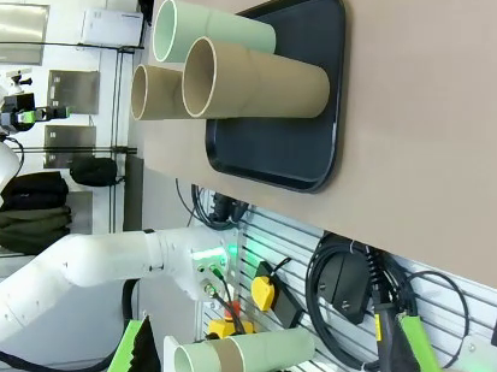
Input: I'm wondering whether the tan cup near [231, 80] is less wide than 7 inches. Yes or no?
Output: yes
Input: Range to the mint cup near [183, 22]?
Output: 19.8 inches
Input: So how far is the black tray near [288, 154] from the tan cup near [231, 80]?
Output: 7.1 inches
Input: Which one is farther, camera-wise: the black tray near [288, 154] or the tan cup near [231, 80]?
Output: the black tray
